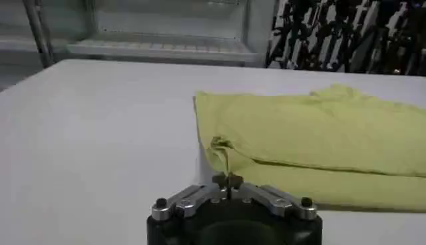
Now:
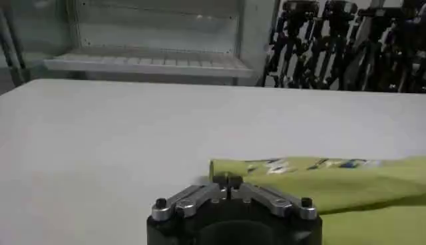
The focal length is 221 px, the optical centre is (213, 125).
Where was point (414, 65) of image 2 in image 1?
[423, 50]
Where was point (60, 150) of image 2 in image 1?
[92, 110]
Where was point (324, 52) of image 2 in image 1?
[329, 38]
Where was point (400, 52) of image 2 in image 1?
[409, 37]
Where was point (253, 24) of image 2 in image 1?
[259, 10]
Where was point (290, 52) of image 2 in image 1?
[295, 37]
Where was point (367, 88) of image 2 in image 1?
[373, 72]
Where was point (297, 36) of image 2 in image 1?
[302, 22]
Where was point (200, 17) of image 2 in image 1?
[211, 4]
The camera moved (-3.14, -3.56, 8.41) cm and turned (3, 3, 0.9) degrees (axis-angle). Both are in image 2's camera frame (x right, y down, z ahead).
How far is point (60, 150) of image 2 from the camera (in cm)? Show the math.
In image 1: (92, 110)
Lens distortion: small
Without the rotation = (92, 110) rotated by (-3, -3, -0.9) degrees = (77, 123)
Parallax in y = 123 - 150 = -27 px
Pixels from centre = 123 - 125 = -2 px
Depth = (focal length · move down - pixels from centre · move ahead) / parallax = (221 · (-3.56) - (-2) · 8.41) / (-27) = (-786.76 - (-16.82)) / (-27) = -769.94 / (-27) = 28.5 cm
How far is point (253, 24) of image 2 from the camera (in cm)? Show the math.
In image 1: (259, 10)
Lens distortion: small
Without the rotation = (259, 10) rotated by (-3, -3, -0.9) degrees = (244, 25)
Parallax in x = 244 - 253 = -9 px, too small to triangulate
Estimated depth ≈ 107.4 cm
